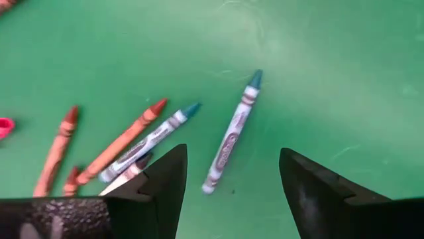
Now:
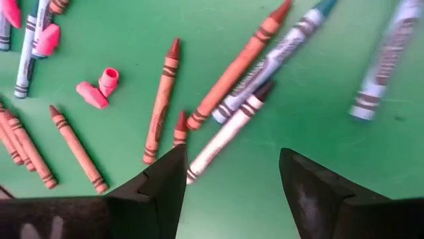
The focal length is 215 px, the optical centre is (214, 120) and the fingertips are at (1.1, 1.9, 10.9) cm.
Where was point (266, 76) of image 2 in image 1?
[145, 151]
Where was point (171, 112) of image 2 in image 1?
[64, 166]
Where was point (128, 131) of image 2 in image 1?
[16, 177]
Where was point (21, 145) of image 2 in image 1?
out of view
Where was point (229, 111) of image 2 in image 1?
[114, 173]
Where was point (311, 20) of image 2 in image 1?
[177, 119]
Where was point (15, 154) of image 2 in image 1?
out of view
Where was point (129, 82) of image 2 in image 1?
[26, 130]
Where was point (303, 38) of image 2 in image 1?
[171, 129]
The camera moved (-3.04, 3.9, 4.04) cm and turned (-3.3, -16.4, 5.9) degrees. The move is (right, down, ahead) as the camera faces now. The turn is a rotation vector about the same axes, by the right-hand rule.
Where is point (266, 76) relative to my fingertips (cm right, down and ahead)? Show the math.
In image 1: (145, 151)
Lens distortion: small
With the camera's turn undone = (145, 151) rotated by (3.3, 16.4, -5.9) degrees = (212, 141)
Disparity in y = 141 - 76 = 65 px
Pixels from centre = 141 - 120 = 21 px
Depth = (focal length * move down - pixels from centre * move ahead) / disparity = (215 * 3.9 - 21 * 4.04) / 65 = (838.5 - 84.84) / 65 = 753.66 / 65 = 11.6 cm
Right of the camera = (x - centre x) * depth / focal length = (266 - 214) * 11.6 / 215 = 2.8 cm
Down from the camera = (y - centre y) * depth / focal length = (76 - 120) * 11.6 / 215 = -2.4 cm
Offset = (right, down, depth) - fingertips = (2.8, -2.4, 11.6) - (1.1, 1.9, 10.9) = (1.7, -4.3, 0.7) cm
Between the fingers? no
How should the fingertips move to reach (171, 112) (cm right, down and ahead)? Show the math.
In image 1: (64, 166)
Lens distortion: small
With the camera's turn undone = (64, 166) rotated by (3.3, 16.4, -5.9) degrees = (147, 158)
Disparity in y = 158 - 112 = 46 px
Pixels from centre = 158 - 120 = 38 px
Depth = (focal length * move down - pixels from centre * move ahead) / disparity = (215 * 3.9 - 38 * 4.04) / 46 = (838.5 - 153.52) / 46 = 684.98 / 46 = 14.9 cm
Right of the camera = (x - centre x) * depth / focal length = (171 - 214) * 14.9 / 215 = -3.0 cm
Down from the camera = (y - centre y) * depth / focal length = (112 - 120) * 14.9 / 215 = -0.6 cm
Offset = (right, down, depth) - fingertips = (-3.0, -0.6, 14.9) - (1.1, 1.9, 10.9) = (-4.1, -2.5, 4.0) cm
Between the fingers? no
